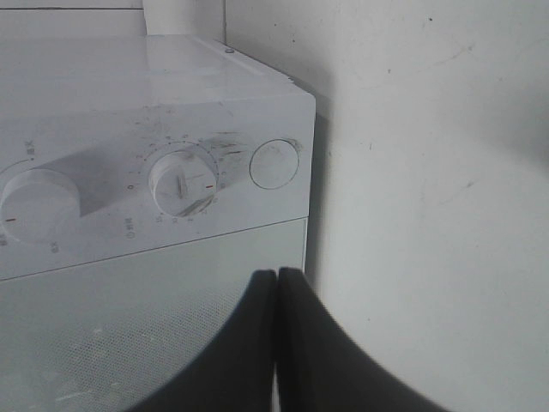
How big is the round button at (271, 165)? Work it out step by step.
True size ≈ 3.5 cm
Opposite edges: (250, 176), (296, 153)
Apparent size = √((296 − 250)² + (176 − 153)²) = 51 px
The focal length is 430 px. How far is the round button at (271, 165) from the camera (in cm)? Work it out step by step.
Distance = focal length × true size ÷ apparent size = 430 × 3.5 ÷ 51 = 29.5 cm
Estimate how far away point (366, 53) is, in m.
0.25
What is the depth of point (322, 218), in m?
0.33
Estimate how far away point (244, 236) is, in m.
0.30
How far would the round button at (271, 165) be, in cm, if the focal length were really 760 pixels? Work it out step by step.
Distance = focal length × true size ÷ apparent size = 760 × 3.5 ÷ 51 = 52.2 cm
